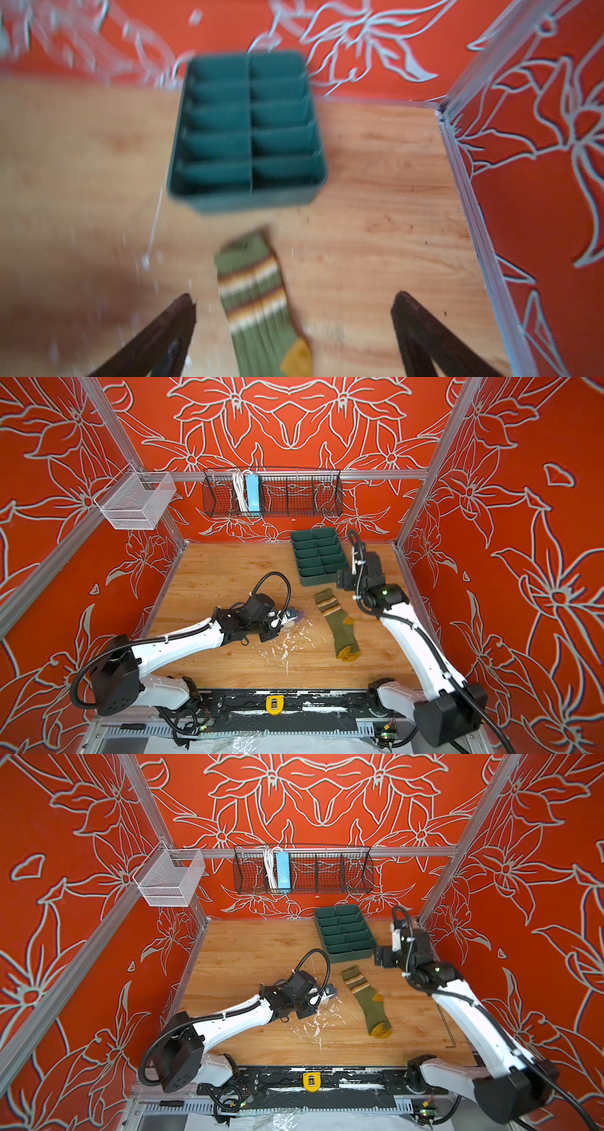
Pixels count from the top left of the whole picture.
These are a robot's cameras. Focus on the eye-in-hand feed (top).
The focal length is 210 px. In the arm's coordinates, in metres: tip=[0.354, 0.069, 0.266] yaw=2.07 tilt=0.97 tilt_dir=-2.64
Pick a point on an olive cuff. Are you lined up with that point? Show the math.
Olive cuff: at (244, 253)
Going straight down, the gripper lands at: (293, 305)
Gap right in the image: about -0.073 m
Gap up in the image: about 0.065 m
Image right, in the arm's axes = (cos(yaw), sin(yaw)) = (cos(2.07), sin(2.07)) = (-0.479, 0.878)
Image up, in the arm's axes = (-sin(yaw), cos(yaw)) = (-0.878, -0.479)
Move = gap right * image right + gap up * image up = -0.073 * (-0.479, 0.878) + 0.065 * (-0.878, -0.479) = (-0.022, -0.095) m
New position = tip + move = (0.354, 0.069) + (-0.022, -0.095) = (0.332, -0.026) m
Distance to move = sqrt((-0.022)^2 + (-0.095)^2) = 0.098 m
Lined up (within 0.02 m)? 0.098 >= 0.02, so no
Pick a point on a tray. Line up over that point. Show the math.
Tray: at (254, 199)
Going straight down, the gripper lands at: (293, 305)
Gap right in the image: about -0.059 m
Gap up in the image: about 0.134 m
Image right, in the arm's axes = (cos(yaw), sin(yaw)) = (cos(2.07), sin(2.07)) = (-0.479, 0.878)
Image up, in the arm's axes = (-sin(yaw), cos(yaw)) = (-0.878, -0.479)
Move = gap right * image right + gap up * image up = -0.059 * (-0.479, 0.878) + 0.134 * (-0.878, -0.479) = (-0.089, -0.116) m
New position = tip + move = (0.354, 0.069) + (-0.089, -0.116) = (0.265, -0.047) m
Distance to move = sqrt((-0.089)^2 + (-0.116)^2) = 0.146 m
Already lined up (within 0.02 m)? 0.146 >= 0.02, so no
